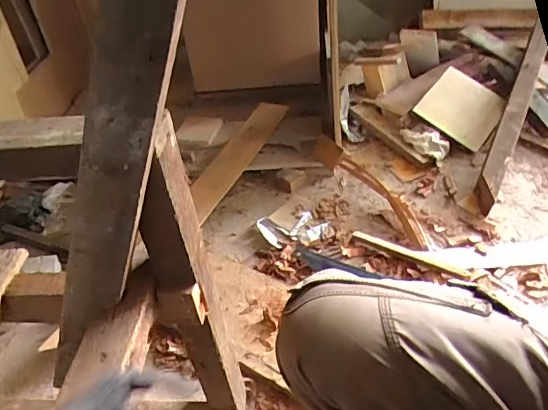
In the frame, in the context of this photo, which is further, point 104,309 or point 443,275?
point 443,275

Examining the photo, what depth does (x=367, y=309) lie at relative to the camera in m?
0.399

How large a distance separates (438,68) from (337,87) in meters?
0.302

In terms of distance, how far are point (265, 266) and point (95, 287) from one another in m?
0.573

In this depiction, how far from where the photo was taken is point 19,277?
1.930 feet

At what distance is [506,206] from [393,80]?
1.740 ft

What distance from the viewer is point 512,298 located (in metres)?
0.916

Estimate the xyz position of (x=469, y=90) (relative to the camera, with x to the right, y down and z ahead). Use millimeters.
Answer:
(550, -322, 1347)

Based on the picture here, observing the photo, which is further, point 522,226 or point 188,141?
point 188,141

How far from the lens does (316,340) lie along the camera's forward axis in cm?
39.7

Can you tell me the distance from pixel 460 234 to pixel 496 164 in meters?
0.193

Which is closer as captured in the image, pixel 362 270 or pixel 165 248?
pixel 165 248

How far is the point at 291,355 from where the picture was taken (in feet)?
1.347

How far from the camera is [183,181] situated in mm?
513

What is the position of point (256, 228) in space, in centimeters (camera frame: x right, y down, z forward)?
(-4.1, 5.6, 114.1)

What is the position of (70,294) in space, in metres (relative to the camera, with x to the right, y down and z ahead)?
(-0.210, 0.093, 0.494)

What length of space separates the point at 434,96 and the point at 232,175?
23.55 inches

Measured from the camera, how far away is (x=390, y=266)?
0.998 m

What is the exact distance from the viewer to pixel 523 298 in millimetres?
915

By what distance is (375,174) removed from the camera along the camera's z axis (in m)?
1.255

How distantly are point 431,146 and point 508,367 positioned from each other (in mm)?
946

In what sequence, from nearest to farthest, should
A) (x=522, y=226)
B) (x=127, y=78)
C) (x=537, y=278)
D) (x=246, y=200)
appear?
(x=127, y=78) < (x=537, y=278) < (x=522, y=226) < (x=246, y=200)

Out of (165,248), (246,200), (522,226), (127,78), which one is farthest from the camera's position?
(246,200)
